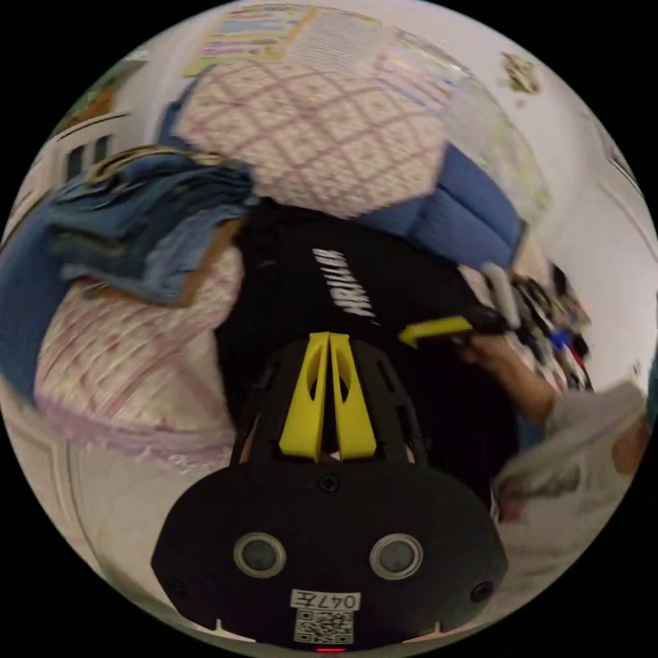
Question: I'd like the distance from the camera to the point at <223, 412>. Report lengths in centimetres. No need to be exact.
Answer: 34cm

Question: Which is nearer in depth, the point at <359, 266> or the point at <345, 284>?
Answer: the point at <345, 284>

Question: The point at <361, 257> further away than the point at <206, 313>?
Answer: yep

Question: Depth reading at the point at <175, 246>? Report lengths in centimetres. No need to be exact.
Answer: 36cm

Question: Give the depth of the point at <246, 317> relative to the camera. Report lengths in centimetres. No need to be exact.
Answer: 46cm

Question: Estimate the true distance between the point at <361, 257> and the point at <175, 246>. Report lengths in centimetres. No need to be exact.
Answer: 72cm

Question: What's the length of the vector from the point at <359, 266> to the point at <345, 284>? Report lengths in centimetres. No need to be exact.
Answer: 17cm

